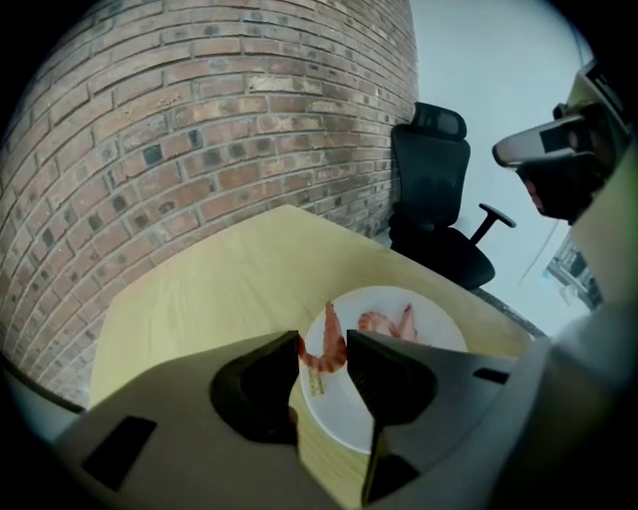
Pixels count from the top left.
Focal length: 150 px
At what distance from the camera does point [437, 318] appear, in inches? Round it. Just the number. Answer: 5
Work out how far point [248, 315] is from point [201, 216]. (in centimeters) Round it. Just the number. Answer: 32
